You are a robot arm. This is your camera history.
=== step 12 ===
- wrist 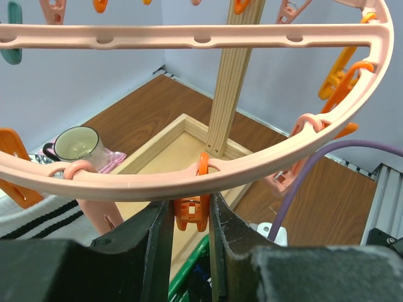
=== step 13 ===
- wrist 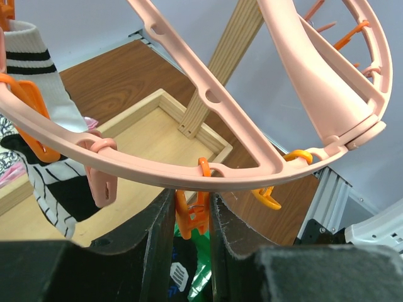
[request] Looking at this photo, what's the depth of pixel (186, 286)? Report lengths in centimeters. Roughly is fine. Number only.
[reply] 43
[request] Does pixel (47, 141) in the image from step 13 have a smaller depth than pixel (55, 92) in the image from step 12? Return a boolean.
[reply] True
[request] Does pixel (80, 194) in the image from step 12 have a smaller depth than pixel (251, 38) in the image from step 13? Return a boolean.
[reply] True
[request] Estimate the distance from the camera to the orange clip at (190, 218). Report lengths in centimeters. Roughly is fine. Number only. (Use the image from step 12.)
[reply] 13
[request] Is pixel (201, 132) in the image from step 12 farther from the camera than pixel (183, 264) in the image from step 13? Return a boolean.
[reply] True
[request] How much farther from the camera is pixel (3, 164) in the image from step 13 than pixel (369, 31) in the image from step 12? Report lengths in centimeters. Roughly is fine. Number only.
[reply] 27
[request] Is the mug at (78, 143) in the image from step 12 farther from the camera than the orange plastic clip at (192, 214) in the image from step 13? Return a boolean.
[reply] True
